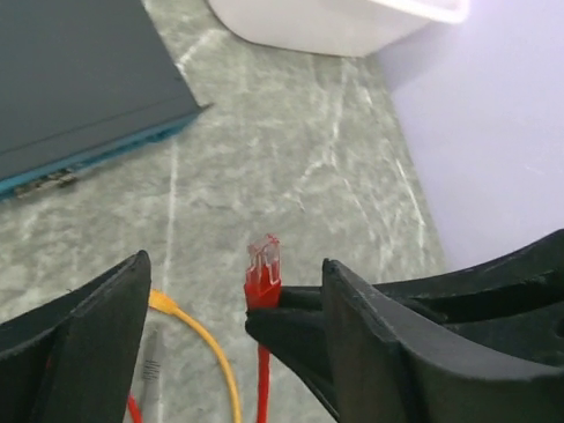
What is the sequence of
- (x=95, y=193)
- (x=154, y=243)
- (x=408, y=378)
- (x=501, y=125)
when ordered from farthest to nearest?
1. (x=501, y=125)
2. (x=154, y=243)
3. (x=95, y=193)
4. (x=408, y=378)

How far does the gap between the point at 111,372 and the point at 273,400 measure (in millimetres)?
323

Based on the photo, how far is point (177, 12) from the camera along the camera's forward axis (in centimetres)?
45.1

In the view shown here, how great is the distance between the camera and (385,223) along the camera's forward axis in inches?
23.42

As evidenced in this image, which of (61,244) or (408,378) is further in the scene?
(61,244)

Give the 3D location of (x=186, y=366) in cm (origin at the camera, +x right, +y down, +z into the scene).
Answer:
(-7.7, 12.5, 35.9)

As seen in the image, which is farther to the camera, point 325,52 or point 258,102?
point 325,52

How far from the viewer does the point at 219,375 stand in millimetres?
376

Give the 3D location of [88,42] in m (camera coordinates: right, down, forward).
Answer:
(-0.144, -0.126, 0.327)

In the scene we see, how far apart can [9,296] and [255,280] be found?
207 mm

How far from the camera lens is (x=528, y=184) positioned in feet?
2.010

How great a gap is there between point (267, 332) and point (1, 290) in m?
0.208

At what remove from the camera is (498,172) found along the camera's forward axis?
0.635 meters

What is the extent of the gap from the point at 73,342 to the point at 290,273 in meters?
0.379

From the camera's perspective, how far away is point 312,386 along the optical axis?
0.594 ft

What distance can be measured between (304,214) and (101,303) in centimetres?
40.1

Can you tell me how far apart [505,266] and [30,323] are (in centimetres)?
15.1

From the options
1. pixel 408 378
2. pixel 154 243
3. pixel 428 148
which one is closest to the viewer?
pixel 408 378

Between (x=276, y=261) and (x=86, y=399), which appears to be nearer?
(x=86, y=399)

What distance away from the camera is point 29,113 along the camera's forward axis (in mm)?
284

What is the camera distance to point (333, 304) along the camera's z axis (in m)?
0.130

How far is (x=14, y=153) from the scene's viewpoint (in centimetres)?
27.2

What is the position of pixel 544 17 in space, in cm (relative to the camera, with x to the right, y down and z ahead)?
(32.1, -23.7, 57.1)
